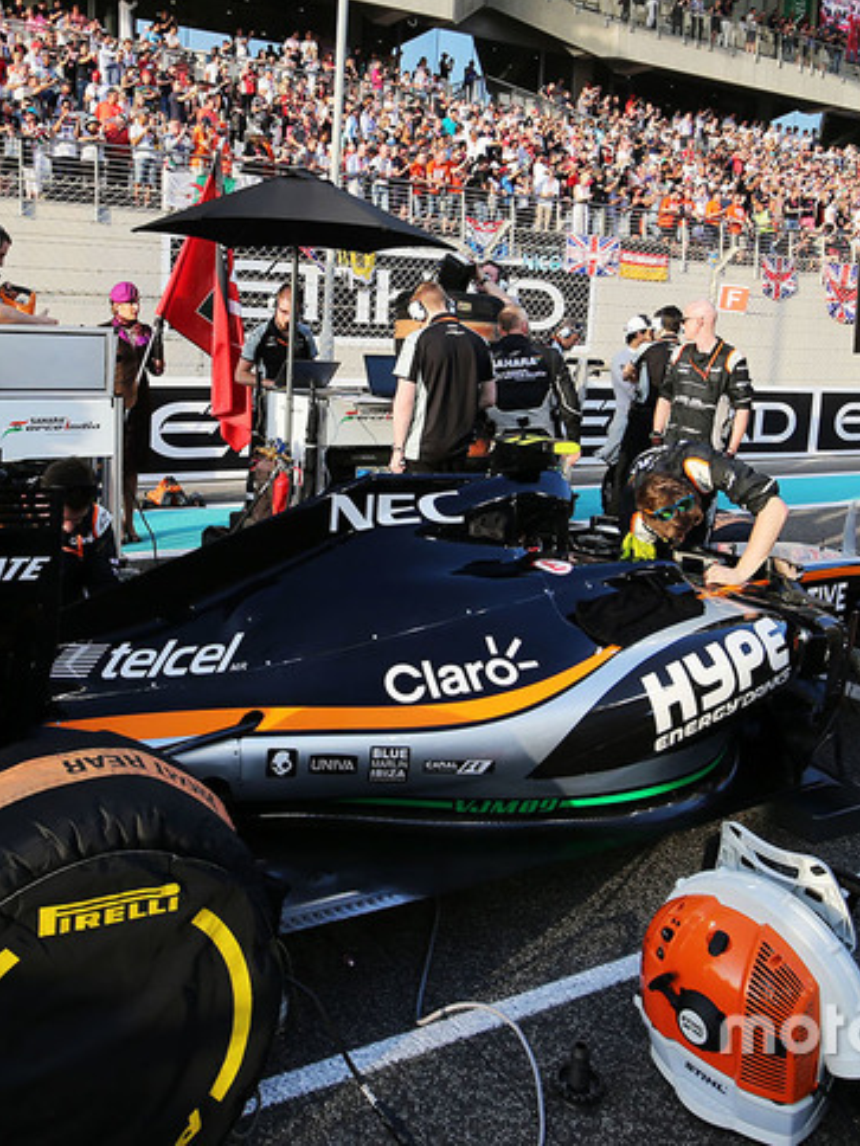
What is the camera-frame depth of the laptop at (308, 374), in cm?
817.2
